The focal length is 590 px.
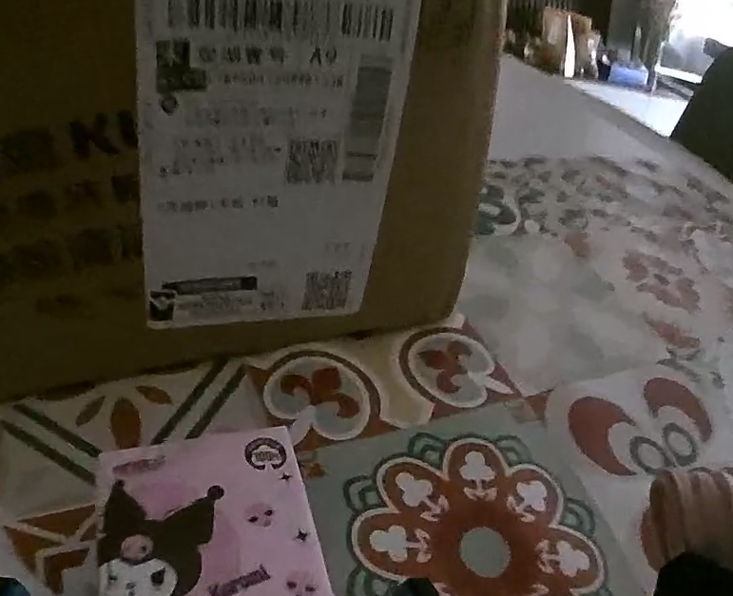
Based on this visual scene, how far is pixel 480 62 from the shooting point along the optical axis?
0.166 meters

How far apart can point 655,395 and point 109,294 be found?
20.6cm

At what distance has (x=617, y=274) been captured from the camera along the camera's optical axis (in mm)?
287

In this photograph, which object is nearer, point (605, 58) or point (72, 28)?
point (72, 28)

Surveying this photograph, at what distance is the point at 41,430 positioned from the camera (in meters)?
0.168

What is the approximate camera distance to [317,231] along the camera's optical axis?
0.182 m

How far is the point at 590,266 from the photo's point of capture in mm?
288

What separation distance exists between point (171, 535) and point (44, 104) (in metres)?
0.110

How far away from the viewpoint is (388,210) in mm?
187

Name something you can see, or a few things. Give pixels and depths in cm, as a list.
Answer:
- white shipping label (265, 121): 15.3 cm

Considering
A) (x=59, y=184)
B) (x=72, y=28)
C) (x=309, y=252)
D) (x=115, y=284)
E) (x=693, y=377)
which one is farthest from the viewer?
(x=693, y=377)

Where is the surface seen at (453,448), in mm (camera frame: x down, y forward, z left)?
(46, 182, -29)

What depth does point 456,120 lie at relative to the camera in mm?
175

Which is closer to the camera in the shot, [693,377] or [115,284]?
[115,284]

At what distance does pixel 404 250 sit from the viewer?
0.199m

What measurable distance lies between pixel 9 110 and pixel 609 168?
1.305ft

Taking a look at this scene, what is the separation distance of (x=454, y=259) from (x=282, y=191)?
0.071m

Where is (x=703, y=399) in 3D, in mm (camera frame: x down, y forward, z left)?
(32, 220, -148)
